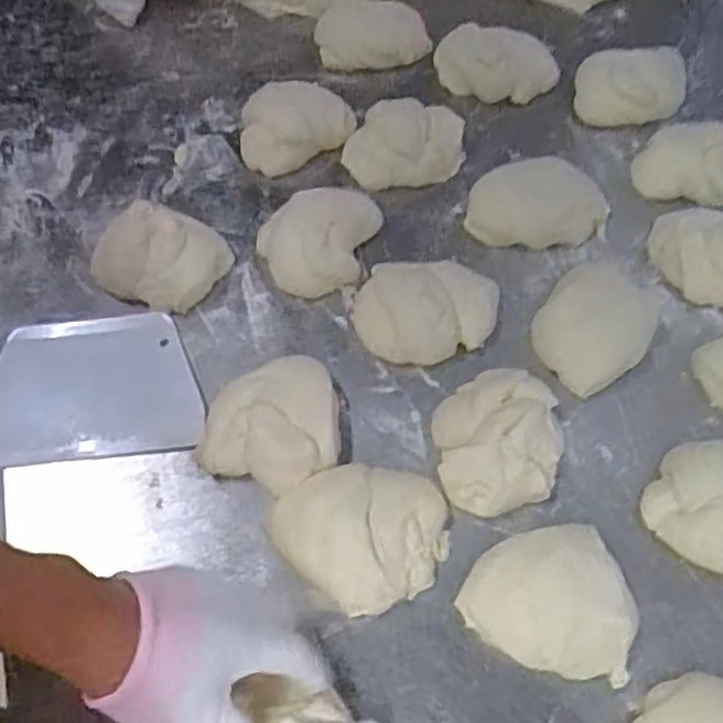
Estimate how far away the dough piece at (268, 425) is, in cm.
54.5
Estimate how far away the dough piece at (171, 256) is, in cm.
61.6
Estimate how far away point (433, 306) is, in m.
0.579
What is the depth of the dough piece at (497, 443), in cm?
54.0
